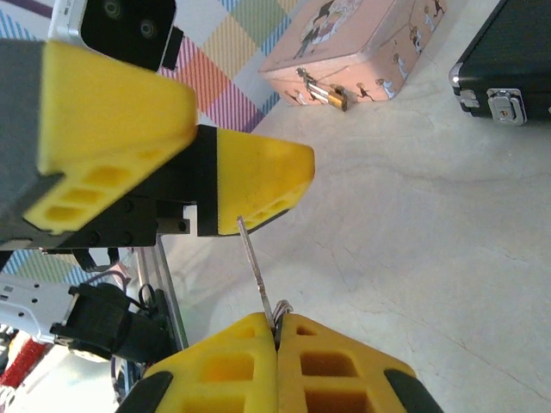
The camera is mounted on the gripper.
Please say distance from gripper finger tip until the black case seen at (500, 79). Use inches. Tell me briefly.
Close to 12.0 inches.
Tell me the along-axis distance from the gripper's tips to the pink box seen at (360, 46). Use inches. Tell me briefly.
15.3 inches forward.
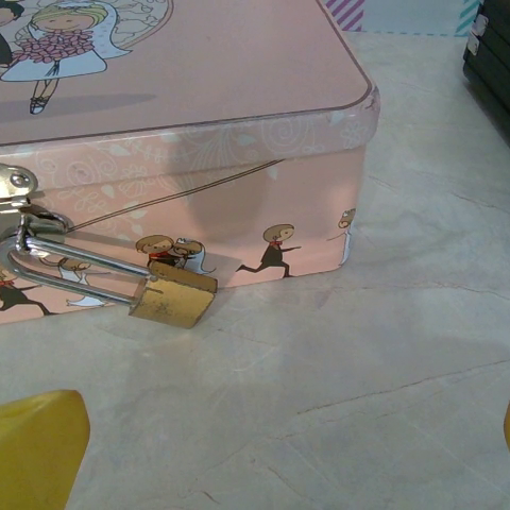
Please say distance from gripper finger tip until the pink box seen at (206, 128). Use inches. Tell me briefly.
Close to 3.3 inches.
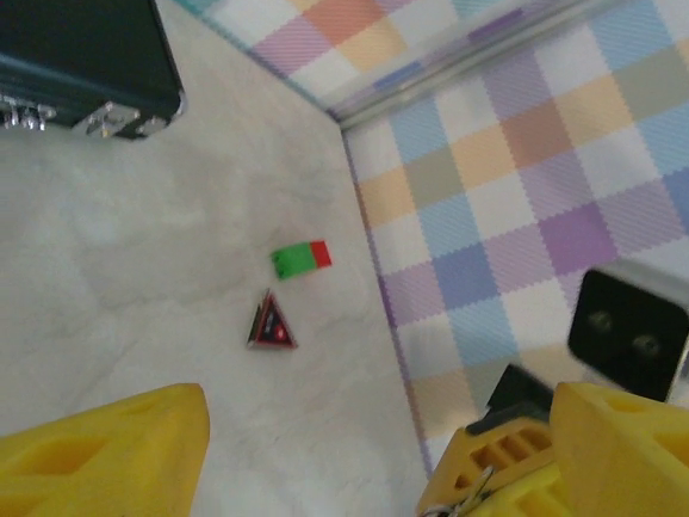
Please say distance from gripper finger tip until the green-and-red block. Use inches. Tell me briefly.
Close to 16.6 inches.
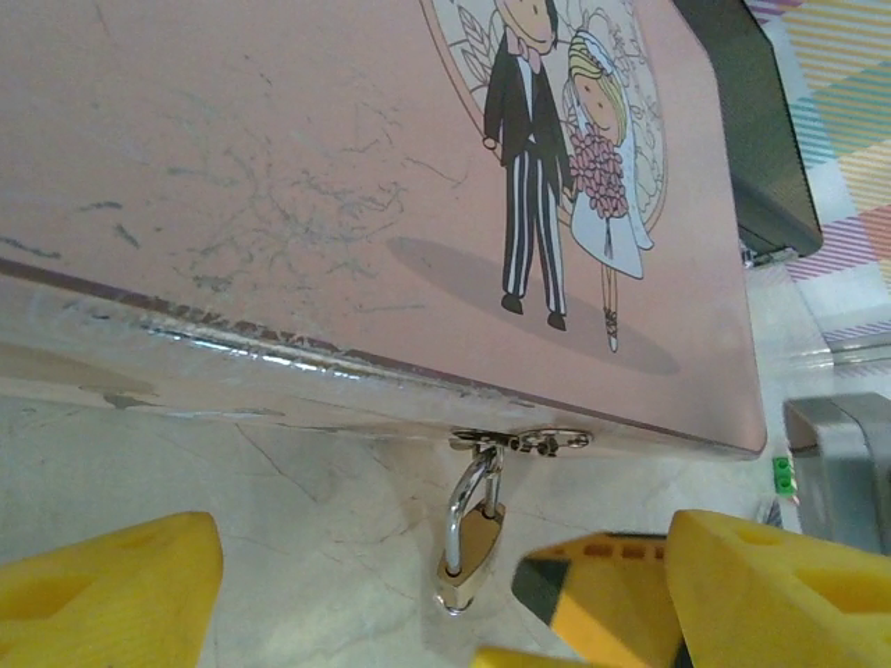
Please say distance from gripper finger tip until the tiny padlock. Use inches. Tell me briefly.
Close to 3.4 inches.
